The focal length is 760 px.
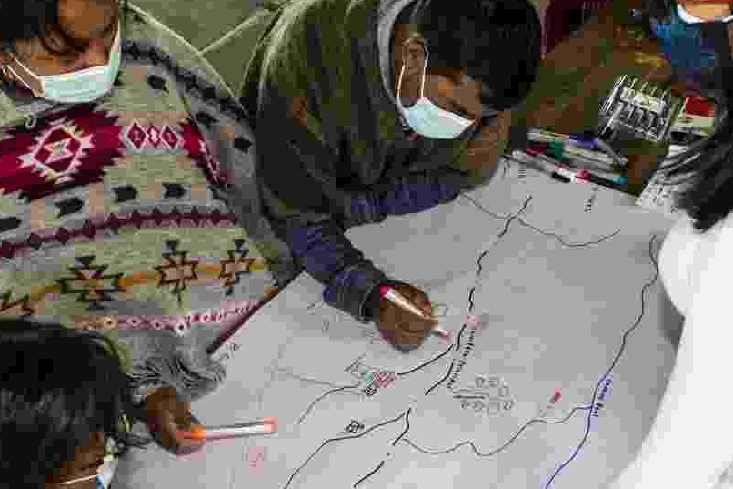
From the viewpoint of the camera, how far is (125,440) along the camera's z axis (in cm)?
119

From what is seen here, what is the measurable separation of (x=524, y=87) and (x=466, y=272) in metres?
0.39

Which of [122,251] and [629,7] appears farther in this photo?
[629,7]

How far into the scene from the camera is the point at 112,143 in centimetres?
158

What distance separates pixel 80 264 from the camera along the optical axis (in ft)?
5.16

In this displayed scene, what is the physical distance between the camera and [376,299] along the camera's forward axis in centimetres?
145

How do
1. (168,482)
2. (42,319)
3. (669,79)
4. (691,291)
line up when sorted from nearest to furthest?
(691,291), (168,482), (42,319), (669,79)

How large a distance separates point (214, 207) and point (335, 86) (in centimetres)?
38

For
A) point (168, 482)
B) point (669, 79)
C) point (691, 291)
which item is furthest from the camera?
point (669, 79)

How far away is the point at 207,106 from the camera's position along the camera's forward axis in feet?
5.79

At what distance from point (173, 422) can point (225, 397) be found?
11 cm

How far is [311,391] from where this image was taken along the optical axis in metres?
1.37

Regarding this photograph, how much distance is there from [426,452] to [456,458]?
50 millimetres

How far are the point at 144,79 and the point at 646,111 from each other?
3.83 ft

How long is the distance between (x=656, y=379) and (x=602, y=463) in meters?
0.20

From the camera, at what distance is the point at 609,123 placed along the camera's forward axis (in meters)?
1.83

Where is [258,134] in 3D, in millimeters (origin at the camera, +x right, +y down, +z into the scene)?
(-238, -244, 1719)

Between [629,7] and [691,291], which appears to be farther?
[629,7]

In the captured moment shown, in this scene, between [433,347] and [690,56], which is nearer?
[690,56]

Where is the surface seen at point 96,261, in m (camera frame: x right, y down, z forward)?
(-0.55, 0.04, 1.59)

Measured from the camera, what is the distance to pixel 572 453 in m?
1.24

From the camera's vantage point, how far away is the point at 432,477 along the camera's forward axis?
1.23 meters

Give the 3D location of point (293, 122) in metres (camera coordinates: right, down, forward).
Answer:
(-0.16, -0.26, 1.65)
